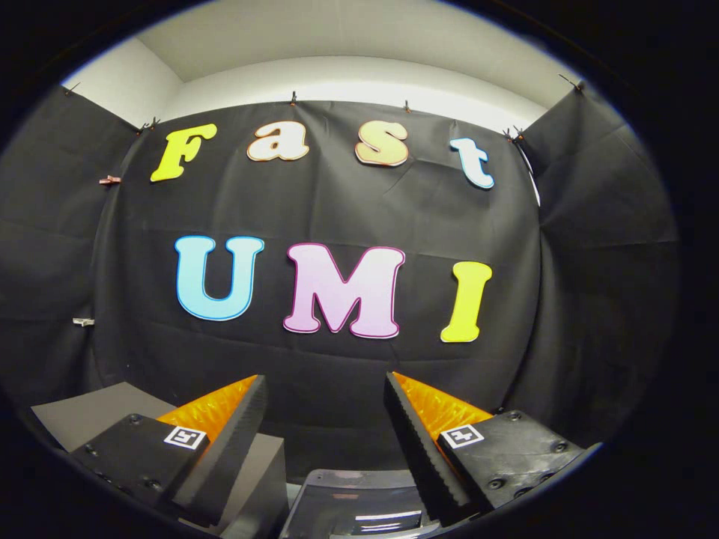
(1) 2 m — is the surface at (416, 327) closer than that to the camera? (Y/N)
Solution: Y
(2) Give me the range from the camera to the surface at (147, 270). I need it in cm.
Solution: 63.8
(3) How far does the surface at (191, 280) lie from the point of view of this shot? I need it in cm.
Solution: 66.5
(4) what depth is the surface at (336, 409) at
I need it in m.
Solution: 0.697
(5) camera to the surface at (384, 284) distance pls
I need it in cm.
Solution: 73.7
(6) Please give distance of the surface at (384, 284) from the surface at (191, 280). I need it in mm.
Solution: 640
